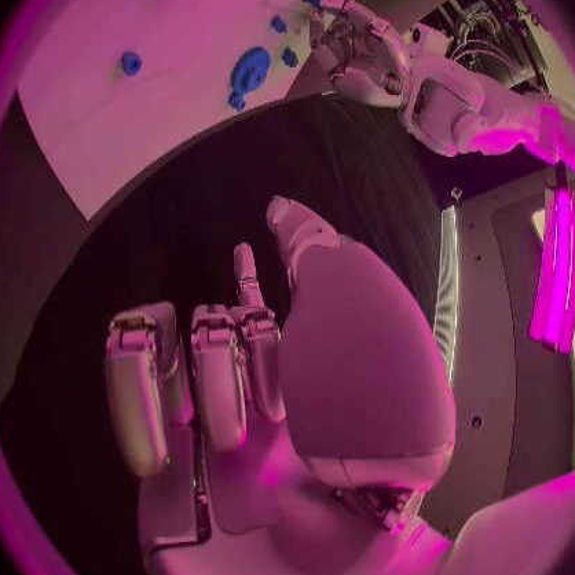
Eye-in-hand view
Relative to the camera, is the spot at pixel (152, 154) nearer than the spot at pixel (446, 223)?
yep
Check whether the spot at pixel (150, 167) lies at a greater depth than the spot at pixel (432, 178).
nope
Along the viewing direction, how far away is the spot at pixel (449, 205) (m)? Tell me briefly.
Close to 1.96 m.
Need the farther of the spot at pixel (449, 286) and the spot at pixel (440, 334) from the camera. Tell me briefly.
The spot at pixel (449, 286), by depth.
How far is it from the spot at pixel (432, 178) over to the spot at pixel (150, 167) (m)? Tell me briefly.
Somewhere around 3.05 m.
